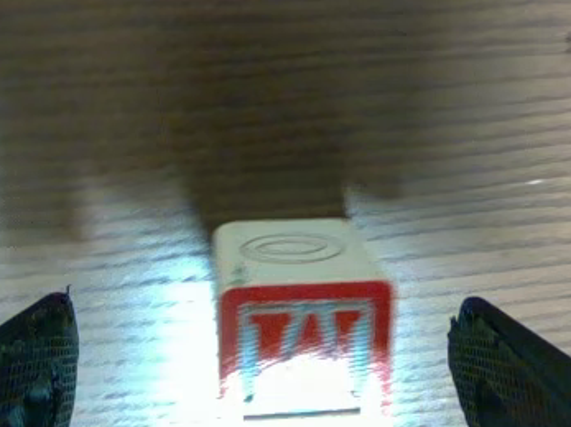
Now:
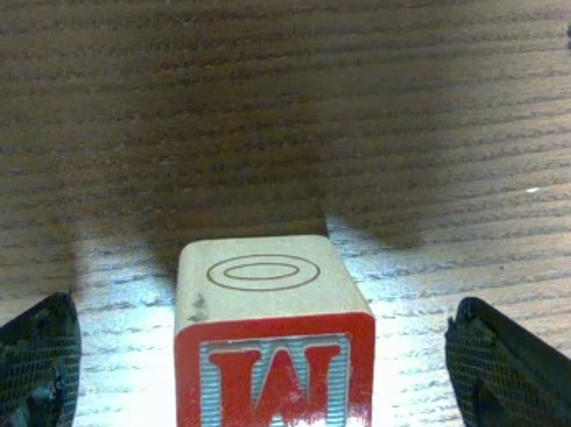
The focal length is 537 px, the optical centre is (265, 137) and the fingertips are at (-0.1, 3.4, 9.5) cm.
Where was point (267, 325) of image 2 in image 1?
[297, 292]
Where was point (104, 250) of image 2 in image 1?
[145, 229]
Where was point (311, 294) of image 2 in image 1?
[337, 267]
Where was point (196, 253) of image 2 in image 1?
[231, 232]
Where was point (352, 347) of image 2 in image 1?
[374, 312]
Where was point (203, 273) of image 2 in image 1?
[238, 249]
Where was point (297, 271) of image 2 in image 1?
[323, 248]
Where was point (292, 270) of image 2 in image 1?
[318, 246]
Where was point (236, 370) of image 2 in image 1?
[271, 329]
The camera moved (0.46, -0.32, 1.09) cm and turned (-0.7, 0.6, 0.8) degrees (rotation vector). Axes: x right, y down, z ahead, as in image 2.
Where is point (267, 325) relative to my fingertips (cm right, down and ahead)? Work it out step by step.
In image 1: (297, 292)
Lens distortion: small
Corrected for the turn = (297, 292) rotated by (0.7, -0.6, -0.8) degrees = (293, 284)
Parallax in y = 284 − 325 = -41 px
Pixels from centre = 284 − 137 = 147 px
Depth = (focal length × move down − pixels from centre × move ahead) ÷ parallax = (537 × (-0.32) − 147 × 1.09) ÷ (-41) = (-171.84 − 160.23) ÷ (-41) = -332.07 ÷ (-41) = 8.1 cm
Right of the camera = (x − centre x) × depth ÷ focal length = (267 − 265) × 8.1 ÷ 537 = 0.0 cm
Down from the camera = (y − centre y) × depth ÷ focal length = (325 − 137) × 8.1 ÷ 537 = 2.8 cm
Offset = (right, down, depth) − fingertips = (0.0, 2.8, 8.1) − (-0.1, 3.4, 9.5) = (0.1, -0.6, -1.4) cm
Would closing now pinch that exact spot? maybe
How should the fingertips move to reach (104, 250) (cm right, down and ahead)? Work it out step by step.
In image 1: (145, 229)
Lens distortion: small
Corrected for the turn = (145, 229) rotated by (0.7, -0.6, -0.8) degrees = (141, 224)
Parallax in x = 141 − 104 = 37 px
Pixels from centre = 141 − 265 = -124 px
Depth = (focal length × move right − pixels from centre × move ahead) ÷ parallax = (537 × 0.46 − (-124) × 1.09) ÷ 37 = (247.02 − (-135.16)) ÷ 37 = 382.18 ÷ 37 = 10.3 cm
Right of the camera = (x − centre x) × depth ÷ focal length = (104 − 265) × 10.3 ÷ 537 = -3.1 cm
Down from the camera = (y − centre y) × depth ÷ focal length = (250 − 137) × 10.3 ÷ 537 = 2.2 cm
Offset = (right, down, depth) − fingertips = (-3.1, 2.2, 10.3) − (-0.1, 3.4, 9.5) = (-3.0, -1.2, 0.8) cm
Would closing now pinch that exact spot? maybe
